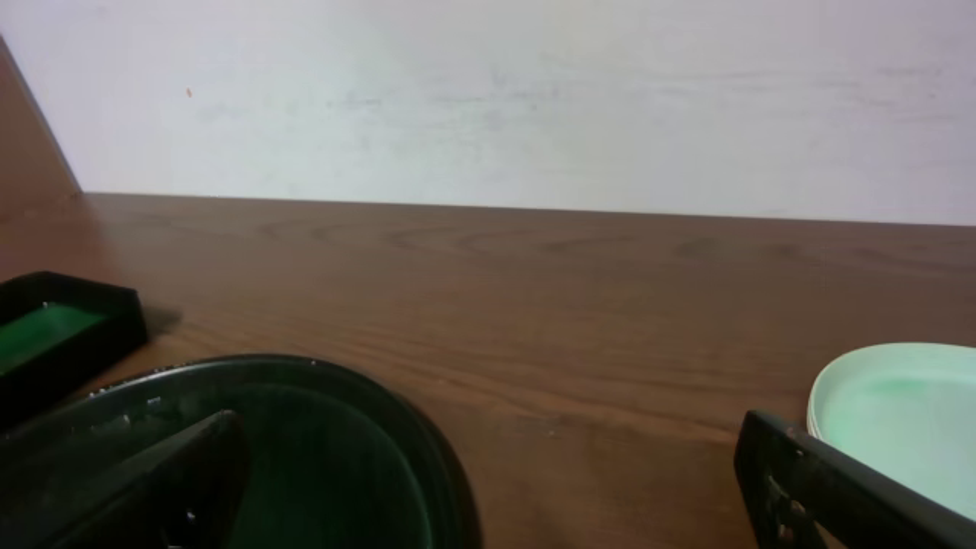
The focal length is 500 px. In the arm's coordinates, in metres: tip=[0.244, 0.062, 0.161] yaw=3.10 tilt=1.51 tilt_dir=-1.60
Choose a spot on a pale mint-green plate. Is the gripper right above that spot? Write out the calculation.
Pale mint-green plate: at (892, 397)
Where the gripper would land: below the image
Gap right in the image ~ 0.231 m
Gap up in the image ~ 0.164 m
Image right, in the arm's axes = (cos(yaw), sin(yaw)) = (cos(3.10), sin(3.10)) = (-0.999, 0.042)
Image up, in the arm's axes = (-sin(yaw), cos(yaw)) = (-0.042, -0.999)
Move = gap right * image right + gap up * image up = 0.231 * (-0.999, 0.042) + 0.164 * (-0.042, -0.999) = (-0.238, -0.154) m
New position = tip + move = (0.244, 0.062) + (-0.238, -0.154) = (0.006, -0.092) m
Distance to move = sqrt((-0.238)**2 + (-0.154)**2) = 0.283 m
Lined up (within 0.02 m)? 0.283 >= 0.02, so no
